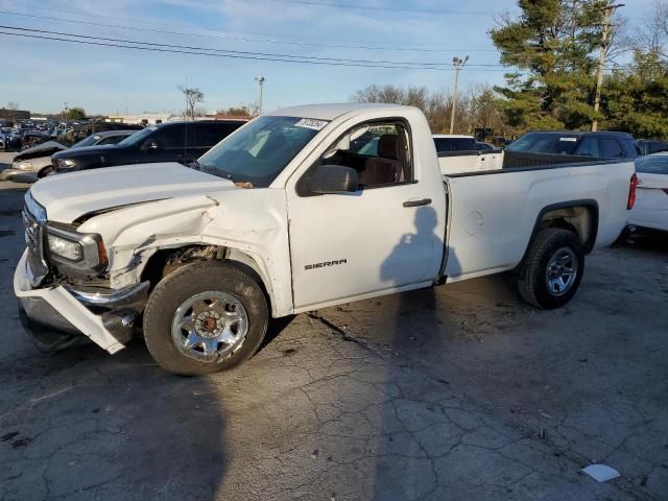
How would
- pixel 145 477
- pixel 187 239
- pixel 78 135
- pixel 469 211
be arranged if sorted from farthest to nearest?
pixel 78 135 → pixel 469 211 → pixel 187 239 → pixel 145 477

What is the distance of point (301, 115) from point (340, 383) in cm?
232

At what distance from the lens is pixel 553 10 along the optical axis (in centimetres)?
3644

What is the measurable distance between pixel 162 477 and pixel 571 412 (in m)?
2.62

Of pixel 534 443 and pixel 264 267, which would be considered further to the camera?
pixel 264 267

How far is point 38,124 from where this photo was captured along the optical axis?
225ft

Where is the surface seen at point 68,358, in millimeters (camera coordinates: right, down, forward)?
(-2073, 843, 4062)

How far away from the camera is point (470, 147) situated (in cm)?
1361

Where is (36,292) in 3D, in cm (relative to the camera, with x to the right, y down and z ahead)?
(-192, 27, 336)

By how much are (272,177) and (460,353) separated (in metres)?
2.12

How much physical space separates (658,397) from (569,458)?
4.01 feet

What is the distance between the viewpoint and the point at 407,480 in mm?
2777

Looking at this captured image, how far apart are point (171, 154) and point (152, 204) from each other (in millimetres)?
6636

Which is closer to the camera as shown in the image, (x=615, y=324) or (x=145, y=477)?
(x=145, y=477)

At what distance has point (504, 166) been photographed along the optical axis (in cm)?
677

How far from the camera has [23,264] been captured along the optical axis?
3.92 meters

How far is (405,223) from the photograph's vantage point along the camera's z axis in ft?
13.9

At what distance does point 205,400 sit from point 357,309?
6.98ft

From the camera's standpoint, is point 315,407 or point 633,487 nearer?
point 633,487

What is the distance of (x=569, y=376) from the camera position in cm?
403

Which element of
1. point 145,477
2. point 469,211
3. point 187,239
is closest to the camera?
point 145,477

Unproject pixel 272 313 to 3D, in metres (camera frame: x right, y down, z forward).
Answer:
(-0.46, 0.48, 3.95)

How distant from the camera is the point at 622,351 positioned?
451 centimetres
